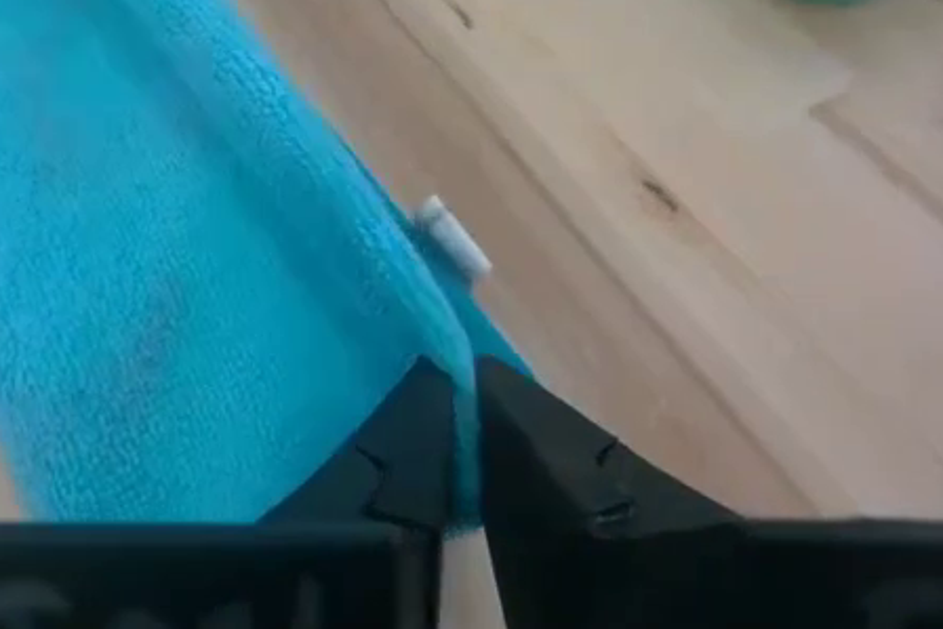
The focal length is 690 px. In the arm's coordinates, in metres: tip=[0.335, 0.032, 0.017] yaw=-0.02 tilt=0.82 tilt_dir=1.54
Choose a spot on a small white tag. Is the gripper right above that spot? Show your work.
Small white tag: at (453, 240)
Where the gripper would land: (442, 433)
Error right in the image ~ 0.003 m
Error up in the image ~ 0.044 m
Image right, in the arm's axes = (cos(yaw), sin(yaw)) = (cos(-0.02), sin(-0.02)) = (1.000, -0.020)
Image up, in the arm's axes = (-sin(yaw), cos(yaw)) = (0.020, 1.000)
Move = error right * image right + error up * image up = 0.003 * (1.000, -0.020) + 0.044 * (0.020, 1.000) = (0.004, 0.044) m
Target = tip + move = (0.335, 0.032) + (0.004, 0.044) = (0.339, 0.076) m
Length of the move = sqrt(0.004**2 + 0.044**2) = 0.044 m
Lined up (within 0.02 m)? 0.044 >= 0.02, so no
